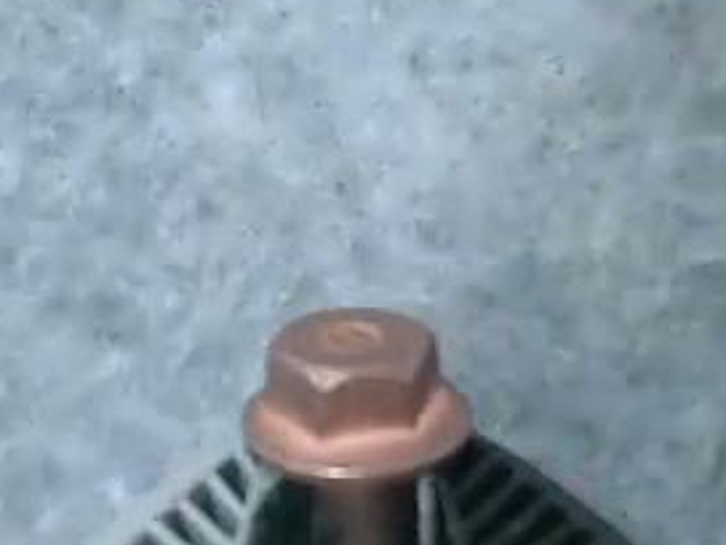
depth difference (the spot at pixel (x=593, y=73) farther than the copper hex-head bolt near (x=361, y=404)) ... 76 mm
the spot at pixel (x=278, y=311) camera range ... 177 mm
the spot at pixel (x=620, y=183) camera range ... 186 mm
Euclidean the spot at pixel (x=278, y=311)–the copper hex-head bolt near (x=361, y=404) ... 66 mm
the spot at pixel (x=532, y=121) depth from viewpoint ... 186 mm
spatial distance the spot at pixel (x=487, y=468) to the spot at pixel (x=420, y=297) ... 68 mm
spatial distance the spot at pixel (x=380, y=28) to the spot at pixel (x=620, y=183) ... 44 mm
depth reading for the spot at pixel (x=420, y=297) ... 179 mm
